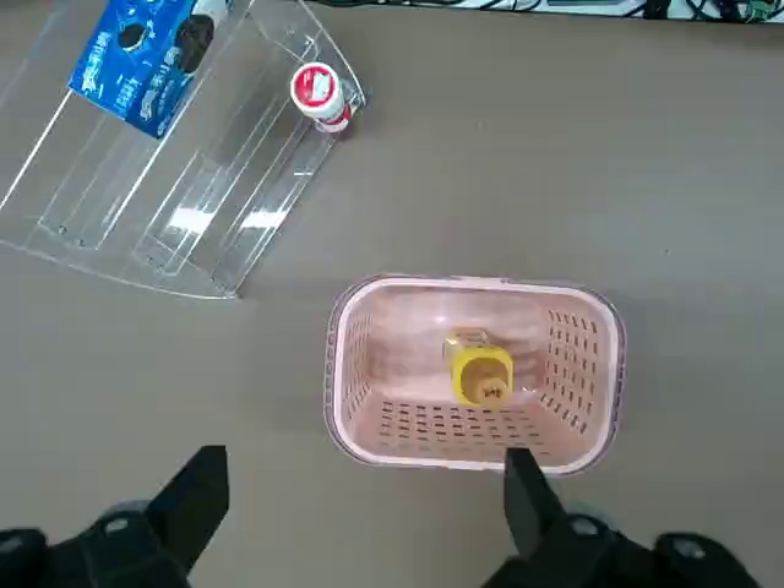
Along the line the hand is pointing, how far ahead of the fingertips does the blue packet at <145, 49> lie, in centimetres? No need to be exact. 25 centimetres.
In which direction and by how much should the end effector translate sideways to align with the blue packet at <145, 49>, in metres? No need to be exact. Left 0.20 metres.
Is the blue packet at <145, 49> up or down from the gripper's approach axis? Up.
